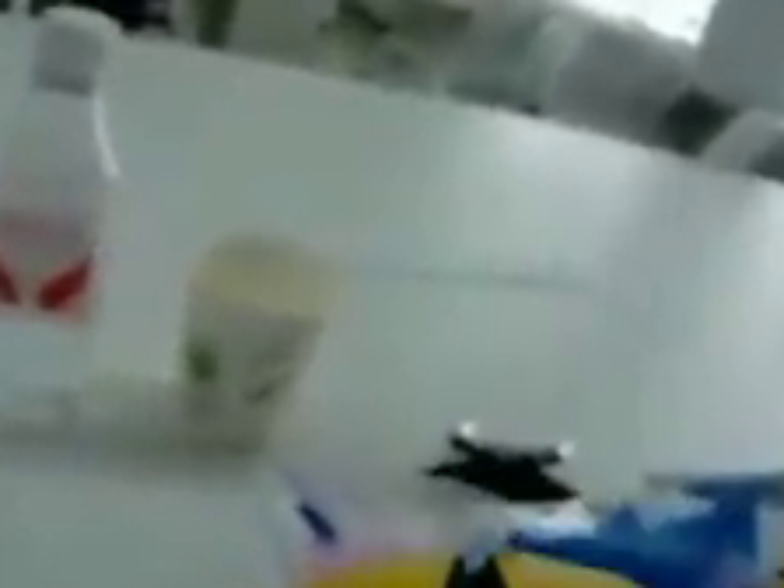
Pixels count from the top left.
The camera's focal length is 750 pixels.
- Toward the bottle located at column 61, row 169: must the white paper cup located at column 239, row 337 shift left or right in the frame?
- left
- in the photo, does the bottle located at column 61, row 169 have to go down or up to get to the white paper cup located at column 239, row 337?
- down
- Is a gripper opening of 4 cm too small to fit around the white paper cup located at column 239, row 337?
- yep
